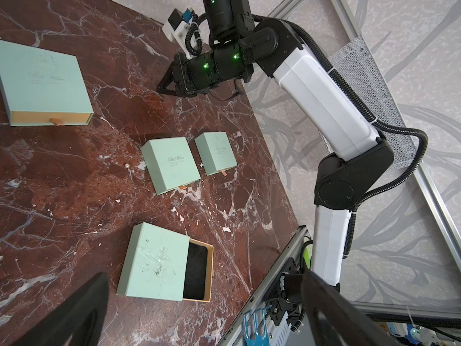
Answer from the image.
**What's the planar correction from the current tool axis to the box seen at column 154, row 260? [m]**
Left: 0.074 metres / down: 0.150 metres.

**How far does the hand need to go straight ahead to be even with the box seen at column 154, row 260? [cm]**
13.8 centimetres.

